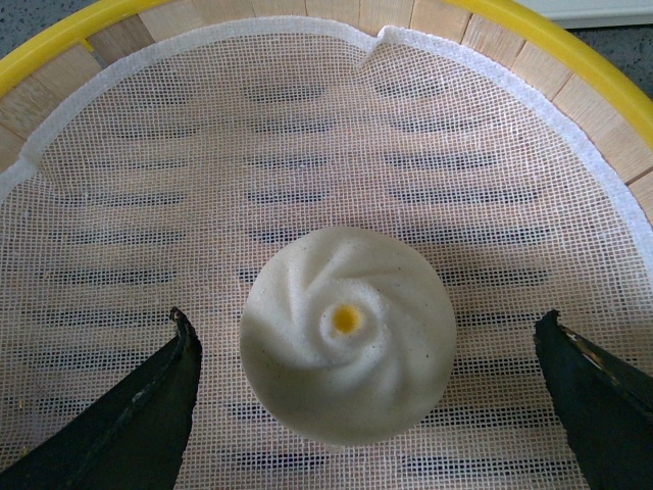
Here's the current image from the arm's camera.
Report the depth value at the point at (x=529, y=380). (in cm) About 11.9 centimeters
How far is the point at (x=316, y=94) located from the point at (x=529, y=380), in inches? About 4.6 inches
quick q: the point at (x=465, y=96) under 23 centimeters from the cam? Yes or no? Yes
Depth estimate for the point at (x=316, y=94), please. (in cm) About 14.6 centimeters
